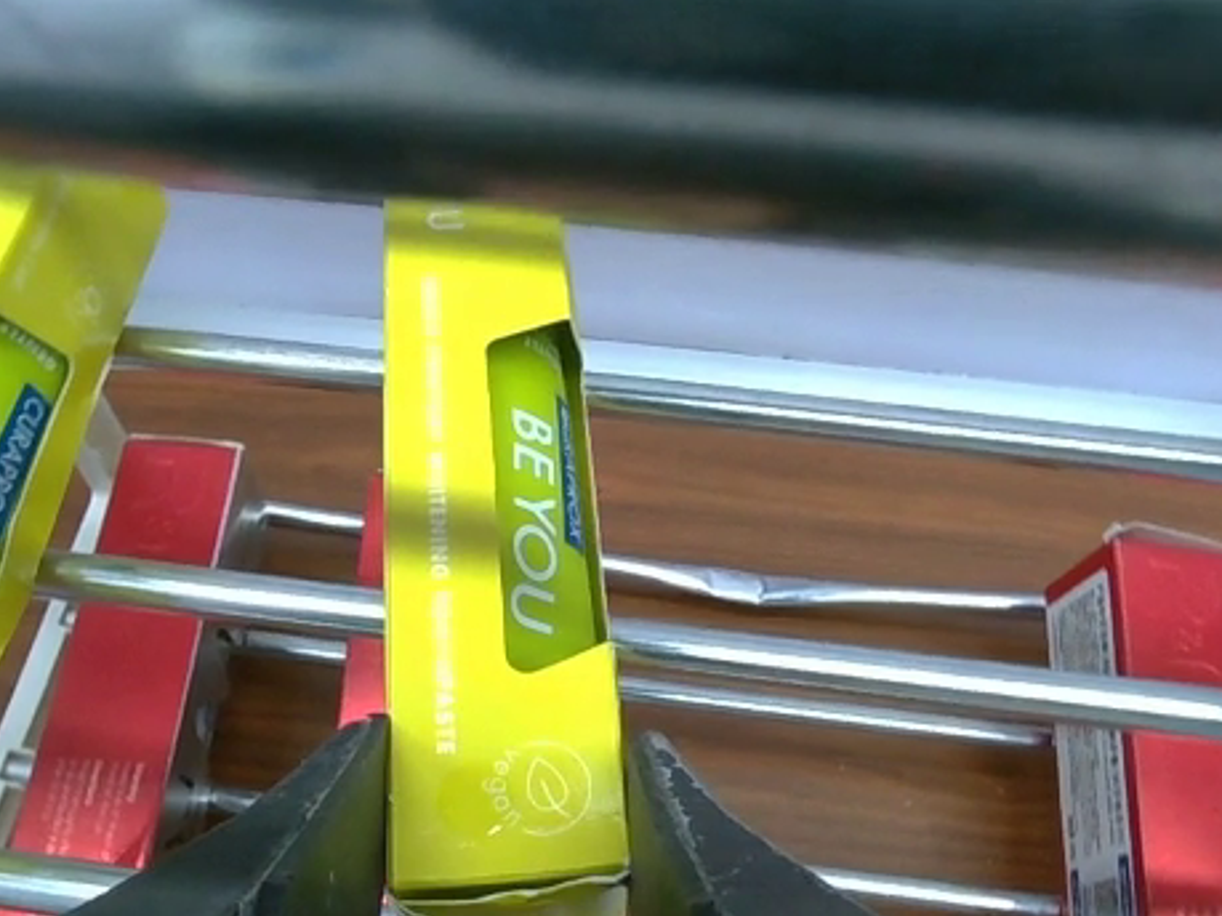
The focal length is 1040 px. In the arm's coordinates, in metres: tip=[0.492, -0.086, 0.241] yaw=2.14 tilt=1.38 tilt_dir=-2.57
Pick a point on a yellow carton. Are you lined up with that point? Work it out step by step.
Yellow carton: pixel (499, 605)
Spot straight below the gripper: (508, 755)
Offset right in the image: about -0.002 m
Offset up in the image: about 0.020 m
Image right, in the arm's axes = (cos(yaw), sin(yaw)) = (cos(2.14), sin(2.14)) = (-0.539, 0.842)
Image up, in the arm's axes = (-sin(yaw), cos(yaw)) = (-0.842, -0.539)
Move = offset right * image right + offset up * image up = -0.002 * (-0.539, 0.842) + 0.020 * (-0.842, -0.539) = (-0.016, -0.012) m
Target = tip + move = (0.492, -0.086) + (-0.016, -0.012) = (0.476, -0.098) m
Distance to move = sqrt((-0.016)^2 + (-0.012)^2) = 0.02000 m
Lined up (within 0.02 m)? 0.02000 >= 0.02, so no
